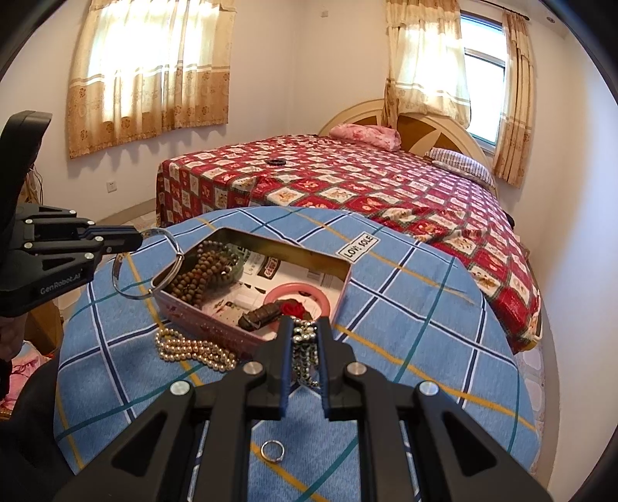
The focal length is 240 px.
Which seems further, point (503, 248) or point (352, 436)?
point (503, 248)

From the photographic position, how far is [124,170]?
143.2 cm

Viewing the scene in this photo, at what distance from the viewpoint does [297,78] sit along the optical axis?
223.4 centimetres

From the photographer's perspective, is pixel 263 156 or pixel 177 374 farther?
pixel 263 156

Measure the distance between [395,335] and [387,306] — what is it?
4.9cm

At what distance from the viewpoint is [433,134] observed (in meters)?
1.729

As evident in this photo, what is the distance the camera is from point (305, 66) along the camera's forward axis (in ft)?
6.914

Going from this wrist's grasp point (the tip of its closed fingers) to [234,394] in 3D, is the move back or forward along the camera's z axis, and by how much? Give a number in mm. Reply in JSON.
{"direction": "back", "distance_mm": 69}

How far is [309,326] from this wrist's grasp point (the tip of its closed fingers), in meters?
0.015

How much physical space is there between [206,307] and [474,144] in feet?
7.782

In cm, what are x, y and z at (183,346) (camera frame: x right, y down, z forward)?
(-12.2, 8.6, 21.3)

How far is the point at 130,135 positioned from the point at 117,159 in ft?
0.738

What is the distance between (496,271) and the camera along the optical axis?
395 mm

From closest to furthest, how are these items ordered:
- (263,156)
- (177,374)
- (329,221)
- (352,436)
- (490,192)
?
(352,436), (177,374), (329,221), (263,156), (490,192)

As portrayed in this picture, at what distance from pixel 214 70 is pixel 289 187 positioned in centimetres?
189.0

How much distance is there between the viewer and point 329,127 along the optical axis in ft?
7.601

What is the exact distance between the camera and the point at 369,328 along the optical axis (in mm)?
262

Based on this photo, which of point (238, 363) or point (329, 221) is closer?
point (238, 363)

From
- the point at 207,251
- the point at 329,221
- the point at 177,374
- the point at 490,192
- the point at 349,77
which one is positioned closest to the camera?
the point at 177,374

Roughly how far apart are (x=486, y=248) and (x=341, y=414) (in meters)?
0.609

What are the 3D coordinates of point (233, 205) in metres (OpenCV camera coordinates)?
(-0.224, -0.190, 0.740)

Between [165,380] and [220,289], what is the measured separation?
0.142m

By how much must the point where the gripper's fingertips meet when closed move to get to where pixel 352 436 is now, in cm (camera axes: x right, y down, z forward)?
(4.2, 11.1, 2.9)

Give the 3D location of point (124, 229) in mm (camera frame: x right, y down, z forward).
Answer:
(-153, -30, 161)

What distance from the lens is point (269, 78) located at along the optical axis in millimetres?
2022

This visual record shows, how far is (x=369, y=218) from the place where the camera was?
51.8 cm

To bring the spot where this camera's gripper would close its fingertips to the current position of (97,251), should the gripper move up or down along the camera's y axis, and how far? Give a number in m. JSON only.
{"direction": "up", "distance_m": 0.046}
